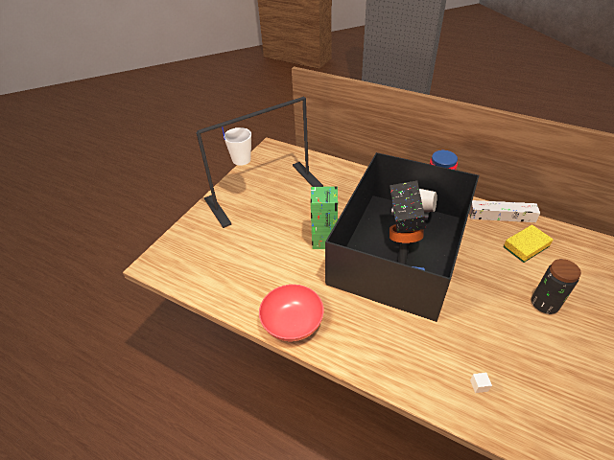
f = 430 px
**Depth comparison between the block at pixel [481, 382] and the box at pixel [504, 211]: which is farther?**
the box

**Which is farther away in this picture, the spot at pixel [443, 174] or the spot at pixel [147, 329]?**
the spot at pixel [147, 329]

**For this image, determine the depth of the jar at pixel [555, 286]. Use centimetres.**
100 cm

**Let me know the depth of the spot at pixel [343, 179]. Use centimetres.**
148 cm

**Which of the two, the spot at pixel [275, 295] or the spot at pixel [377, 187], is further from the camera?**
the spot at pixel [377, 187]

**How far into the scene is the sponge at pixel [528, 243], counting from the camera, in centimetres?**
120 cm

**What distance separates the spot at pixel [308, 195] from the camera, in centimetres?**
143 cm

